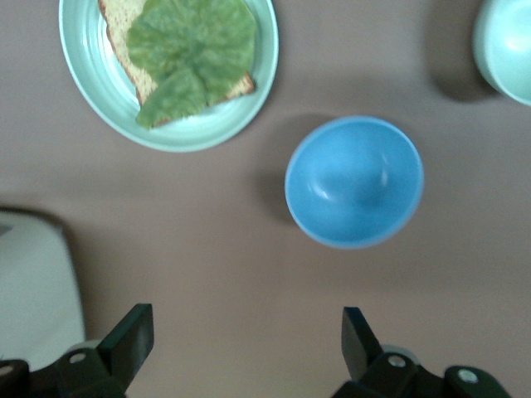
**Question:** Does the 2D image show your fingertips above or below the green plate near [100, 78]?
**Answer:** below

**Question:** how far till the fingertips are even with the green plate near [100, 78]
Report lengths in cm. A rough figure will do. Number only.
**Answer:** 16

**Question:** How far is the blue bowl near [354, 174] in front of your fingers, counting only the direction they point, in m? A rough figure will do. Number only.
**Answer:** 0.20

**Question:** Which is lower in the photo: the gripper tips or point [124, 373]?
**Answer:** point [124, 373]

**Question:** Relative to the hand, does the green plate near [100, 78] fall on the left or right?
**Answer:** left

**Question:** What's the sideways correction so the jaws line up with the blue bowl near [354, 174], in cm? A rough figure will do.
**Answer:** right by 11

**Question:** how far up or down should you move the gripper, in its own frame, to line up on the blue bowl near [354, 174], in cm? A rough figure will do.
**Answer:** up by 8

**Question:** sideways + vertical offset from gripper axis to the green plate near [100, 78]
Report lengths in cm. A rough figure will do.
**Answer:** left by 15; up by 17

